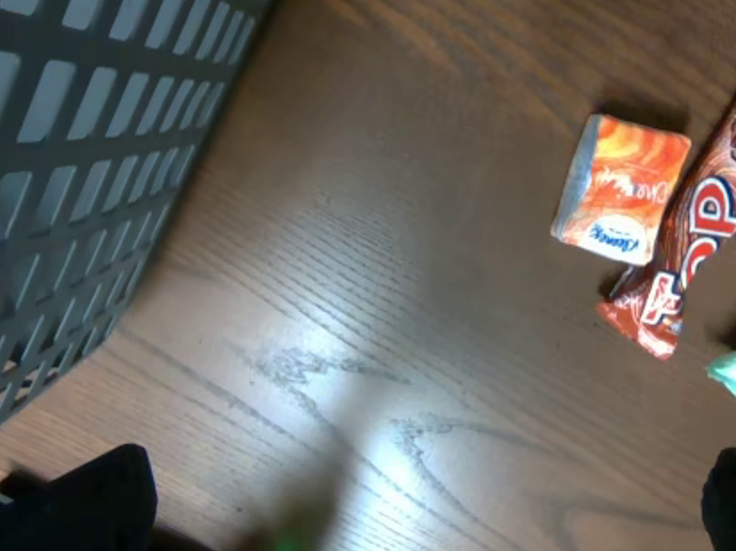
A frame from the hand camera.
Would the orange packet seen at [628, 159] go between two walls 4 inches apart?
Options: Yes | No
Yes
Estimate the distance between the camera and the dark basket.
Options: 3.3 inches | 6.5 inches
6.5 inches
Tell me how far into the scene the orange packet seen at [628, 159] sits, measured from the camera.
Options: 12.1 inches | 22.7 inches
12.1 inches
